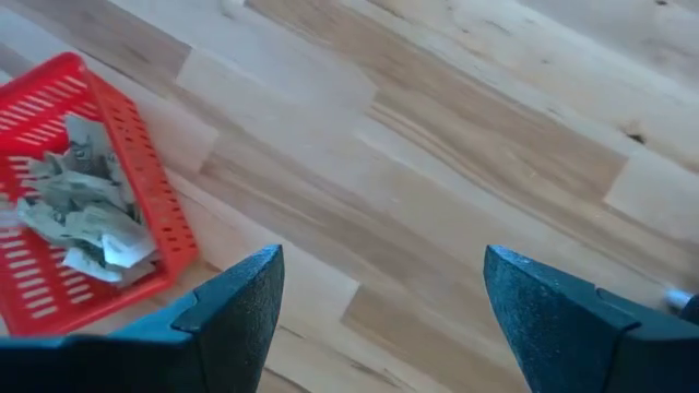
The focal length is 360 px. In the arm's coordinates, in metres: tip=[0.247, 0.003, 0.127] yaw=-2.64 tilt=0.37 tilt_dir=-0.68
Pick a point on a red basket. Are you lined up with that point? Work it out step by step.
Red basket: pixel (55, 299)
Going straight down, the gripper lands at: (399, 220)
Error right in the picture ≈ -0.233 m
Error up in the picture ≈ -0.054 m
Picture right, in the arm's axes = (cos(yaw), sin(yaw)) = (cos(-2.64), sin(-2.64)) = (-0.877, -0.481)
Picture up, in the arm's axes = (-sin(yaw), cos(yaw)) = (0.481, -0.877)
Move = error right × picture right + error up × picture up = -0.233 × (-0.877, -0.481) + (-0.054) × (0.481, -0.877) = (0.178, 0.159) m
Goal = tip + move = (0.247, 0.003) + (0.178, 0.159) = (0.425, 0.162) m
Distance to move = √(0.178² + 0.159²) = 0.239 m
Lined up (within 0.02 m)? 0.239 ≥ 0.02, so no
